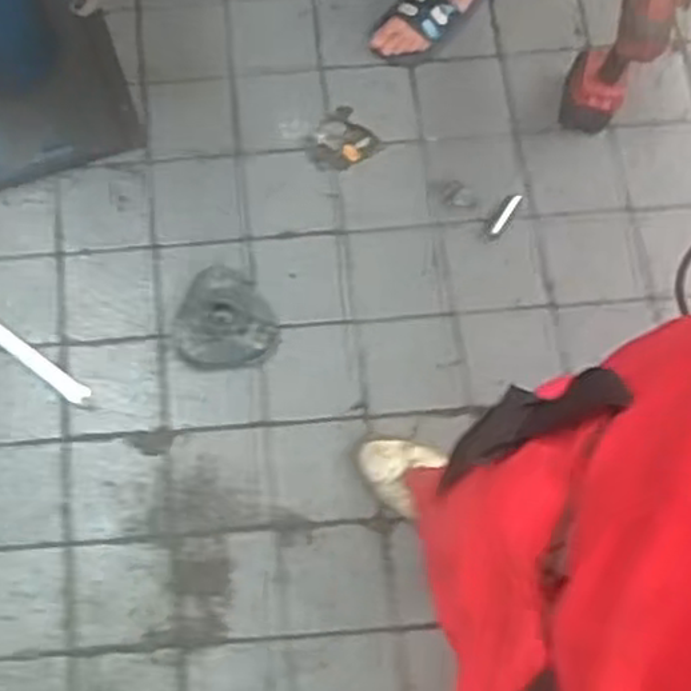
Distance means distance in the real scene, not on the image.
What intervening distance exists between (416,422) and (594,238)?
42.8cm

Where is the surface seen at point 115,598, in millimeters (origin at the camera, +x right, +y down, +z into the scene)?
(-332, 365, 1313)

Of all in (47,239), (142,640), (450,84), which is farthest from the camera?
(450,84)

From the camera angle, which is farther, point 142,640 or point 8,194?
point 8,194

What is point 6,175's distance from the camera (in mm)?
1447

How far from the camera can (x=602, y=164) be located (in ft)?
5.236

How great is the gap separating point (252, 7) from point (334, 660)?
3.551 feet

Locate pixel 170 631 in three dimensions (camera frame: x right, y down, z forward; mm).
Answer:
(-252, 409, 1310)

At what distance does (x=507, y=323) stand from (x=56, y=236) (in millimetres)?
734

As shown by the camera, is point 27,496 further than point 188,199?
No

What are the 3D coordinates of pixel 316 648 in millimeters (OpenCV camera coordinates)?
(-43, 429, 1325)

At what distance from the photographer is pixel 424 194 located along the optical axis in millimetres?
1550

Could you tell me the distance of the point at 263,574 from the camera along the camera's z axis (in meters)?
1.353

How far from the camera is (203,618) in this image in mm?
1323

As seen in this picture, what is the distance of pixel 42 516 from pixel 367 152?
786 mm

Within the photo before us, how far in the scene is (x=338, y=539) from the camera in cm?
137.3

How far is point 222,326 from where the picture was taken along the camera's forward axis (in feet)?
4.642

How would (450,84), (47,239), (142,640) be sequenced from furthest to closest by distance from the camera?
1. (450,84)
2. (47,239)
3. (142,640)

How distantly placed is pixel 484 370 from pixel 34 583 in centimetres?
74.7

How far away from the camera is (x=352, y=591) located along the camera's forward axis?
1.355 meters

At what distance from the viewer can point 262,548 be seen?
4.466 ft

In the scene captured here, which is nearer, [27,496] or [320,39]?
[27,496]

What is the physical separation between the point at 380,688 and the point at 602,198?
2.785 feet
